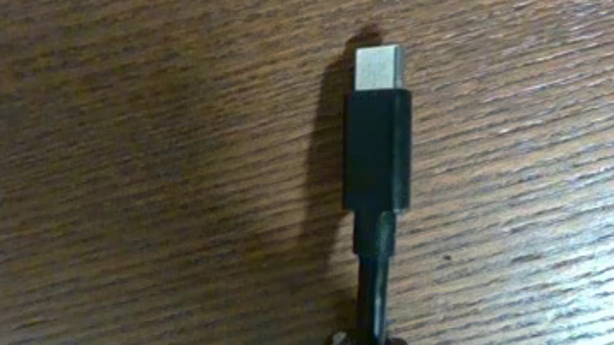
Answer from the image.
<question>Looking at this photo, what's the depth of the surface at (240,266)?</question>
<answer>~0.101 m</answer>
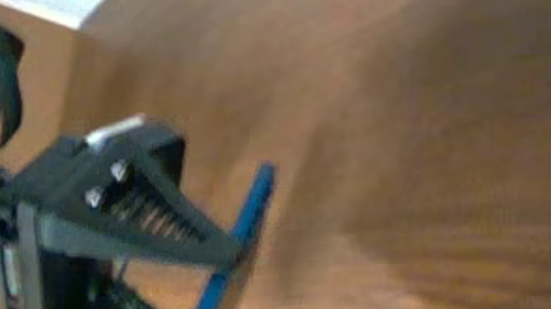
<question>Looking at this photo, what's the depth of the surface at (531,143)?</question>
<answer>~0.282 m</answer>
